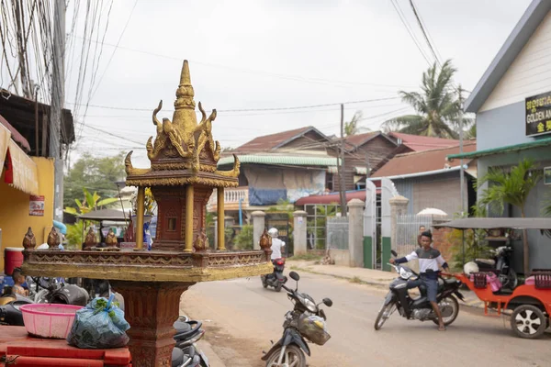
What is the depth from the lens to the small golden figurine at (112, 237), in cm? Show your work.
Opposite edges: (111, 228), (110, 247)
Real size across the view: about 18.3 cm
Size in pixels = sqrt((111 - 110)^2 + (247 - 228)^2) = 19 px
Focal length: about 600 px
Depth = focal length * real size / size in pixels = 600 * 18.3 / 19 = 577.9 cm
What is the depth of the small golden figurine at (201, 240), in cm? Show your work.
Opposite edges: (201, 229), (201, 251)
Real size across the view: about 16.7 cm
Size in pixels = 251 - 229 = 22 px
Depth = focal length * real size / size in pixels = 600 * 16.7 / 22 = 455.5 cm
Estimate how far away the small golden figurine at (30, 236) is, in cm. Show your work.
Opposite edges: (29, 226), (29, 249)
Real size across the view: about 18.8 cm
Size in pixels = 249 - 226 = 23 px
Depth = focal length * real size / size in pixels = 600 * 18.8 / 23 = 490.4 cm
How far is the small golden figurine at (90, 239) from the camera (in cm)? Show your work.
Opposite edges: (92, 226), (84, 249)
Real size across the view: about 23.1 cm
Size in pixels = sqrt((92 - 84)^2 + (249 - 226)^2) = 24 px
Depth = focal length * real size / size in pixels = 600 * 23.1 / 24 = 577.5 cm
